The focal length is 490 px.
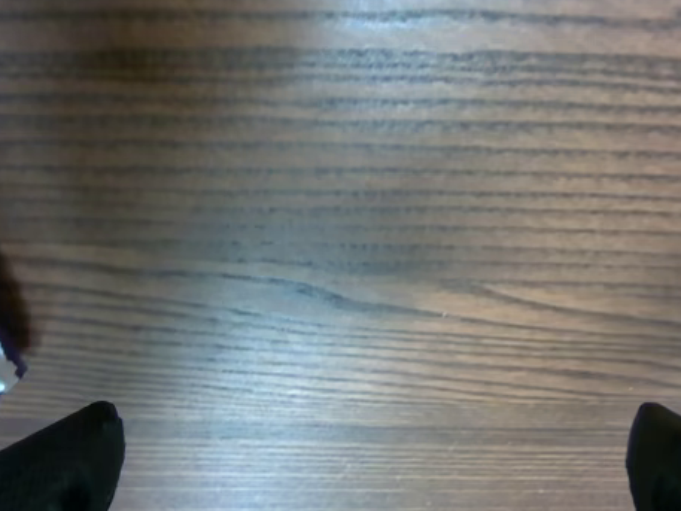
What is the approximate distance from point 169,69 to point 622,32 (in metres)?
0.136

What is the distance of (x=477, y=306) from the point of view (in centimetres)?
18.5

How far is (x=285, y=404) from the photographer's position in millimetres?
197

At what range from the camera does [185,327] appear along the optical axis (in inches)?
6.89

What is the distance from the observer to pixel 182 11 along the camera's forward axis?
0.430 ft

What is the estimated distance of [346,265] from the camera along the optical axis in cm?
17.1

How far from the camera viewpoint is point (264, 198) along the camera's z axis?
15.7 centimetres

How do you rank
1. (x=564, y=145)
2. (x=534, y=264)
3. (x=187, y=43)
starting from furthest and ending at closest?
(x=534, y=264), (x=564, y=145), (x=187, y=43)

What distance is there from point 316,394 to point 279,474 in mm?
48

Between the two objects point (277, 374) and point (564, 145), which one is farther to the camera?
point (277, 374)

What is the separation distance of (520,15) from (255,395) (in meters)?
0.162

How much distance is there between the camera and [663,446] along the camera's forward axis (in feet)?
0.259

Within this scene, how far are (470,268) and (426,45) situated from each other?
0.079 metres

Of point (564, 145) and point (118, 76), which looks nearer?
point (118, 76)

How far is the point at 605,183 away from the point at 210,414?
0.173 meters

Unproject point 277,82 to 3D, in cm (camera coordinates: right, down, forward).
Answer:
(-1.8, -5.0, 14.1)

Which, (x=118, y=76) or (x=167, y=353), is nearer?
(x=118, y=76)

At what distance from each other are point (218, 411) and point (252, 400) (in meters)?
0.015

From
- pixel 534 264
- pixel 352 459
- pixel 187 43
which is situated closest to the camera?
pixel 187 43

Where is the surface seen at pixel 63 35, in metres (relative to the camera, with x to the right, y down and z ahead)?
(-0.073, -0.058, 0.131)

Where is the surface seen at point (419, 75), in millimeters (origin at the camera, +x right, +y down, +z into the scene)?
(24, -54, 144)

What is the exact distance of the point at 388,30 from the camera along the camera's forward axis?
0.453ft

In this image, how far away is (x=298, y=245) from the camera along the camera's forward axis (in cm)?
16.5
